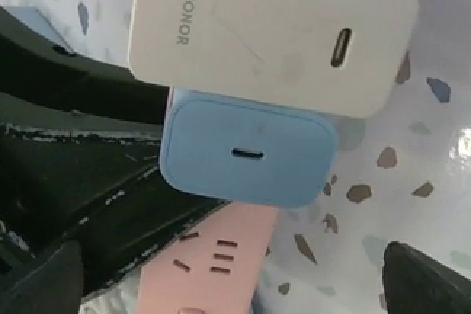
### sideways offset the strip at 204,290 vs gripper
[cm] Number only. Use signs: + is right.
-1.1

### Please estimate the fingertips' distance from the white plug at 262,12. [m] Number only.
0.065

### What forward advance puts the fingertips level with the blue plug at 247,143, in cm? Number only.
1.4

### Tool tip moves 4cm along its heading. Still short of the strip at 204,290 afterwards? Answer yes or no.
no

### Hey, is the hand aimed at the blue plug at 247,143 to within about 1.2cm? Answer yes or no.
no

